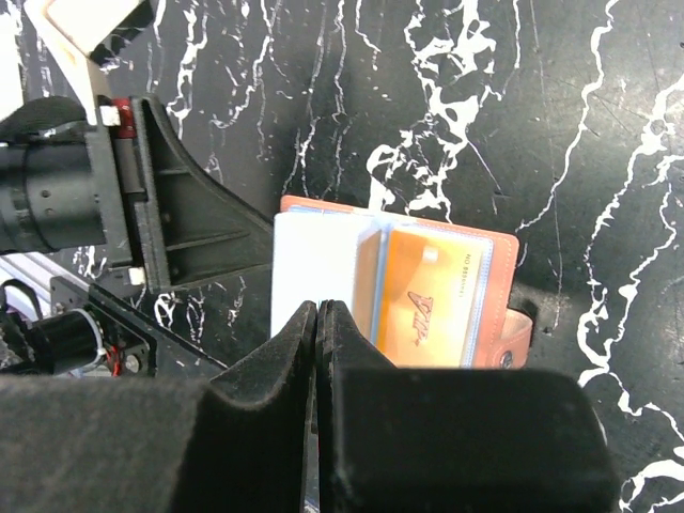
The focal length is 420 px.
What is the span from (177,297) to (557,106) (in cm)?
33.6

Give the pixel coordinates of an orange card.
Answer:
[426,299]

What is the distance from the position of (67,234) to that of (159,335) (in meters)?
0.224

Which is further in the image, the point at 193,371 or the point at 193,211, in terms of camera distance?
the point at 193,371

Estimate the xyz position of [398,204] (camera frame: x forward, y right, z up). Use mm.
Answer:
(256, 34, 34)

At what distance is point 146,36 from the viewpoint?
348 mm

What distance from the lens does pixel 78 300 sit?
48.5cm

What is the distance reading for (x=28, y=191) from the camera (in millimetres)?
206

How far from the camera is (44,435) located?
0.033 meters

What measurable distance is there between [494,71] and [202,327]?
1.002 ft

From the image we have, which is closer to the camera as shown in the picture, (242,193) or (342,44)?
(342,44)

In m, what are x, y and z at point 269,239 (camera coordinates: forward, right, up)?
(0.252, -0.044, 0.012)

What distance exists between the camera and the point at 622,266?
20.0cm

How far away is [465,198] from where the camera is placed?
23.4 centimetres

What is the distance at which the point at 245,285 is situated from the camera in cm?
33.8

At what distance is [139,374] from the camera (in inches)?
17.30

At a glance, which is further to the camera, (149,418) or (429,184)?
(429,184)

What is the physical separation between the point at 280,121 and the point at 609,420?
266mm
